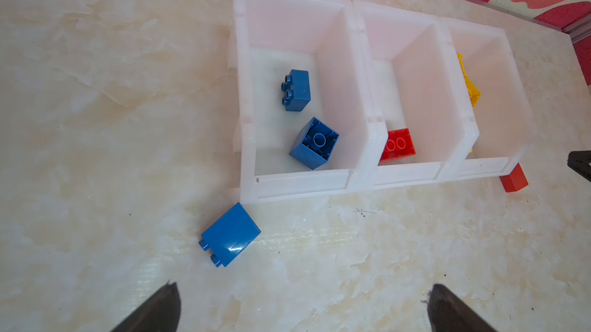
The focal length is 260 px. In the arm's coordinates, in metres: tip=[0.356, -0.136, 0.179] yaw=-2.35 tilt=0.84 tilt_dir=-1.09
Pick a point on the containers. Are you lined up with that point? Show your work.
Containers: pixel (301, 182)
Spot straight below the gripper: (241, 263)
Offset right in the picture ≈ 0.045 m
Offset up in the picture ≈ 0.067 m
Picture right, in the arm's axes = (cos(yaw), sin(yaw)) = (cos(-2.35), sin(-2.35)) = (-0.703, -0.711)
Picture up, in the arm's axes = (-sin(yaw), cos(yaw)) = (0.711, -0.703)
Move = offset right × picture right + offset up × picture up = 0.045 × (-0.703, -0.711) + 0.067 × (0.711, -0.703) = (0.016, -0.079) m
Goal = tip + move = (0.356, -0.136) + (0.016, -0.079) = (0.372, -0.215) m
Length of the move = √(0.016² + (-0.079)²) = 0.081 m
Lined up (within 0.02 m)? 0.081 ≥ 0.02, so no
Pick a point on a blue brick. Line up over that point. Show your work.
Blue brick: pixel (231, 234)
Spot straight below the gripper: (241, 263)
Offset right in the picture ≈ -0.013 m
Offset up in the picture ≈ 0.023 m
Picture right, in the arm's axes = (cos(yaw), sin(yaw)) = (cos(-2.35), sin(-2.35)) = (-0.703, -0.711)
Picture up, in the arm's axes = (-sin(yaw), cos(yaw)) = (0.711, -0.703)
Move = offset right × picture right + offset up × picture up = -0.013 × (-0.703, -0.711) + 0.023 × (0.711, -0.703) = (0.025, -0.007) m
Goal = tip + move = (0.356, -0.136) + (0.025, -0.007) = (0.381, -0.143) m
Length of the move = √(0.025² + (-0.007)²) = 0.026 m
Lined up before the move (within 0.02 m)? 0.026 ≥ 0.02, so no
